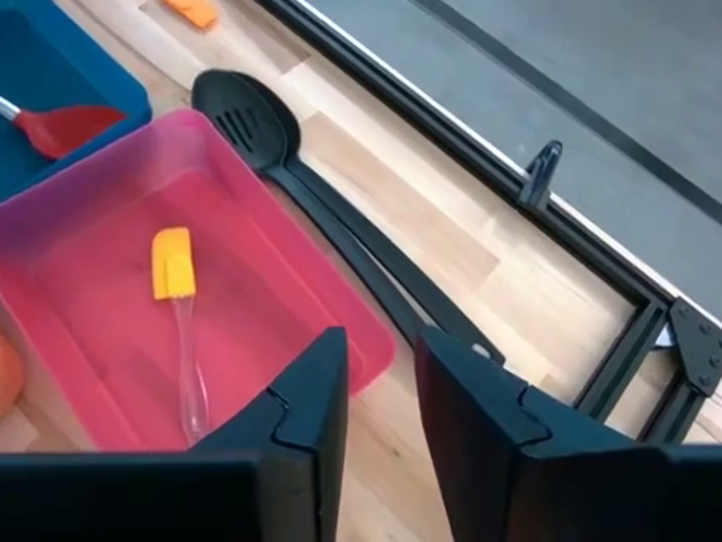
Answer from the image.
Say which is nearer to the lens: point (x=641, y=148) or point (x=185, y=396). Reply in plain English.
Point (x=185, y=396), it seems.
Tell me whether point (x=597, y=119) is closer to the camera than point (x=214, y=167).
No.
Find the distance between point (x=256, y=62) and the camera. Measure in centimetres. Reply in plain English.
48.3 centimeters.
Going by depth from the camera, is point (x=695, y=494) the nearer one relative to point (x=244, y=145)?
Yes.
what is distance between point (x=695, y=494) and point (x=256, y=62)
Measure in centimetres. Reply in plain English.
Approximately 51.7 centimeters.
